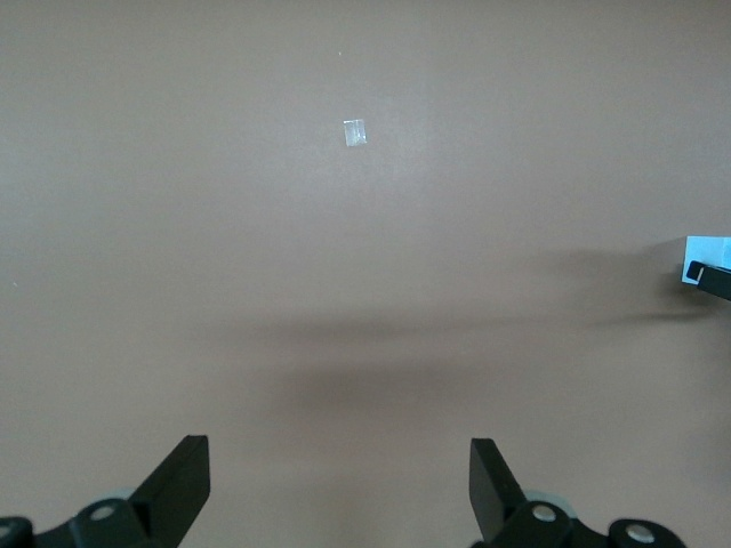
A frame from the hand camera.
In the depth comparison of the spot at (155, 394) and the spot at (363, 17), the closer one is the spot at (363, 17).
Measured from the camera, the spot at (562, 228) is twenty-two inches away.
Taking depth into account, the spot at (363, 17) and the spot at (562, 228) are fourteen inches apart.
